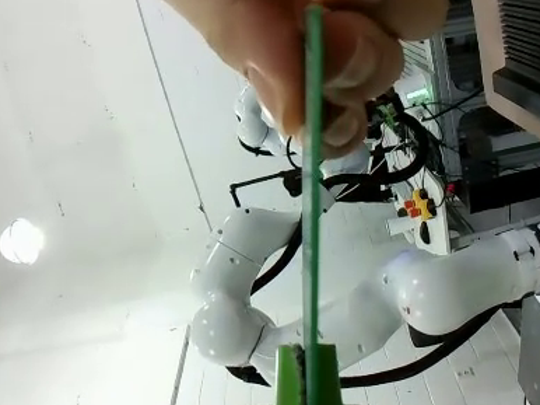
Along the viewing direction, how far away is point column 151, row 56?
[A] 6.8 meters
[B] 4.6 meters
B
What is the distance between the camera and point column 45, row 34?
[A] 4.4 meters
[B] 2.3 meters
A
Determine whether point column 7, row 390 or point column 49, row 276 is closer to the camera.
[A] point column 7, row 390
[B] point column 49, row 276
A
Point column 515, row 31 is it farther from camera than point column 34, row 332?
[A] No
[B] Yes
A
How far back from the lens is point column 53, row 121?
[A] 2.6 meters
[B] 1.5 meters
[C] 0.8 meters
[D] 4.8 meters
D
